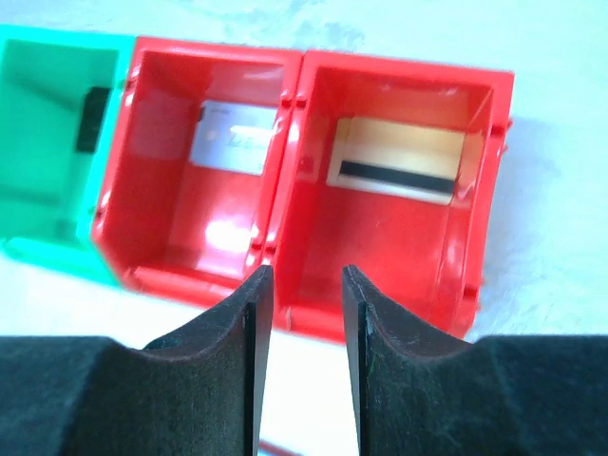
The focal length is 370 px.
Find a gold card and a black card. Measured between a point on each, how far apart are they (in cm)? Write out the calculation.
Gold card: pixel (399, 161), depth ≈ 28.3 cm
Black card: pixel (93, 119), depth ≈ 34.0 cm
Difference across the image ≈ 27.2 cm
Depth difference = 34.0 − 28.3 = 5.7 cm
Total distance = √(difference across the image² + depth difference²) = √(27.2² + 5.7²) = 27.8 cm
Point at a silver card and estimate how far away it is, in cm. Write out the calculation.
Location: (233, 138)
Opposite edges: (226, 170), (238, 104)
Size in the image = √((238 − 226)² + (170 − 104)²) = 67 px
Physical size ≈ 5.7 cm
Distance from the camera = focal length × physical size ÷ size in the image = 370 × 5.7 ÷ 67 = 31.5 cm
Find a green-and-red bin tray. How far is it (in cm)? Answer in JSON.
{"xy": [285, 142], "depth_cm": 22.3}
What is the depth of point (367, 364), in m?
0.08
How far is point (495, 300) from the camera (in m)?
0.26
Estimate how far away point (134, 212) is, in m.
0.27
